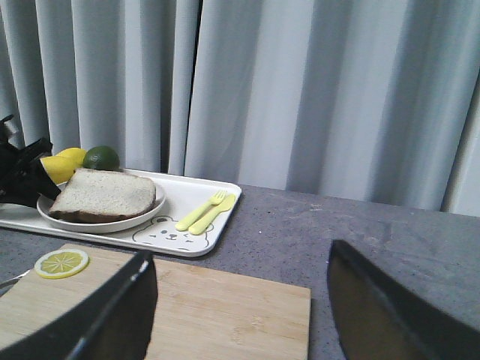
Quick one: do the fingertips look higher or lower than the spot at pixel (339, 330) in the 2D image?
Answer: higher
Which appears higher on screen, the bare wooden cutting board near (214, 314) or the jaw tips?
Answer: the jaw tips
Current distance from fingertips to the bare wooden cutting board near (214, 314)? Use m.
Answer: 0.299 m
